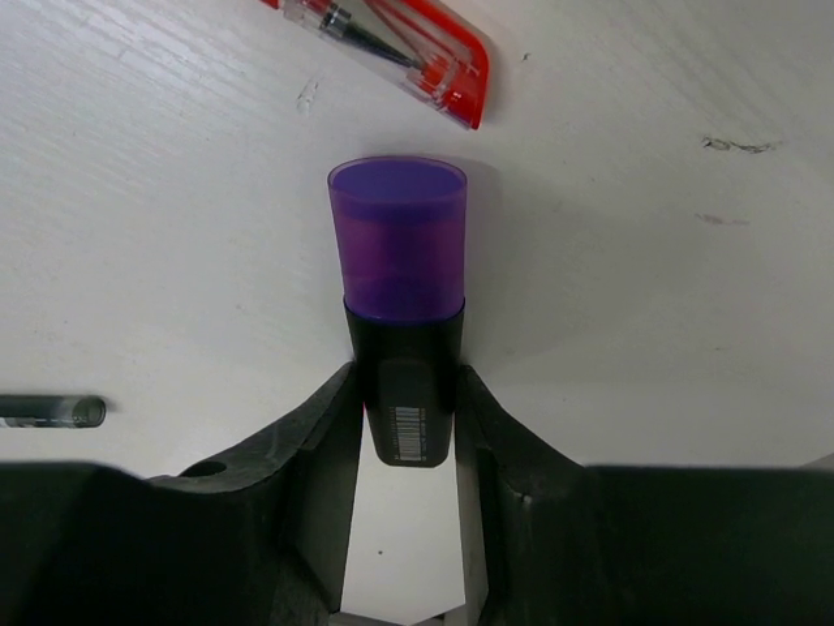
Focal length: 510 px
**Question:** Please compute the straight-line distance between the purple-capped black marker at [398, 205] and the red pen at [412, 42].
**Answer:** 0.026 meters

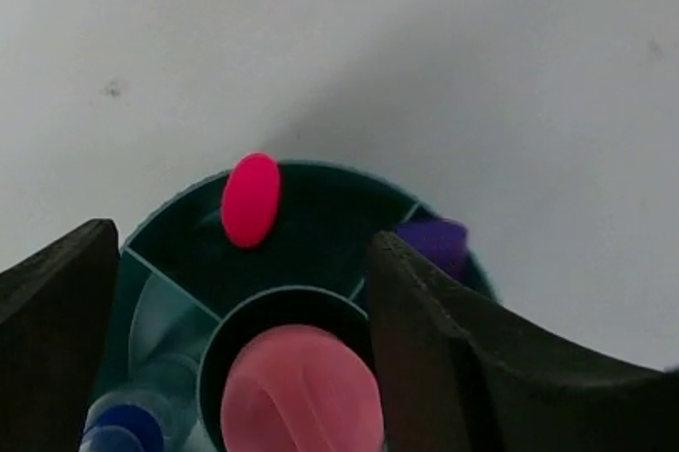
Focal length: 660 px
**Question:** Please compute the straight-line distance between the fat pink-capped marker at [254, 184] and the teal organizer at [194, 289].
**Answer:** 0.048 meters

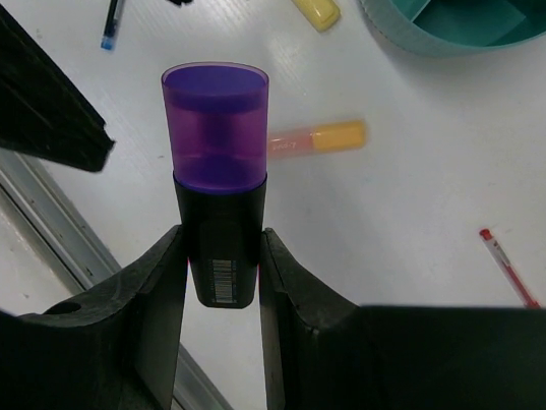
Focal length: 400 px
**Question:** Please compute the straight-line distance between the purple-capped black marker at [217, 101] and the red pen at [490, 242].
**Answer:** 0.364 meters

